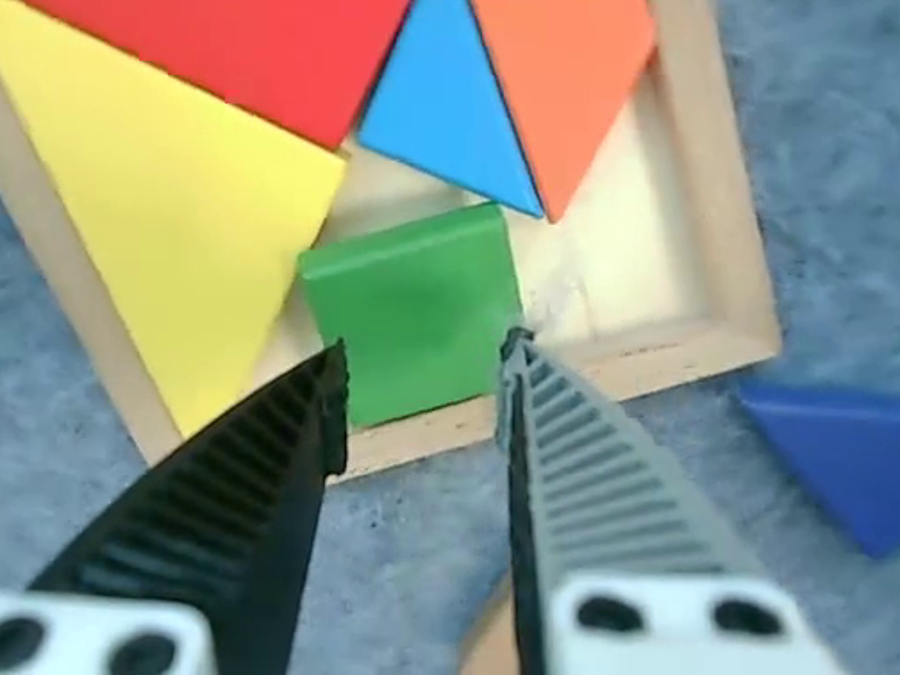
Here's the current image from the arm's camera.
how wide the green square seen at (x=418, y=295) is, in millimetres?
Just about 33 millimetres.

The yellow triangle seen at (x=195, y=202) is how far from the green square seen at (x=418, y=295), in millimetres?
Estimated: 40 millimetres.

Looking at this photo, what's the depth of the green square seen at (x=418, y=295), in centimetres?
About 13.4 centimetres.

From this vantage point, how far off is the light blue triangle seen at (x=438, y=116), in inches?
I'd estimate 5.0 inches.

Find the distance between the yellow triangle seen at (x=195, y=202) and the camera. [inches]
Depth: 5.3 inches.

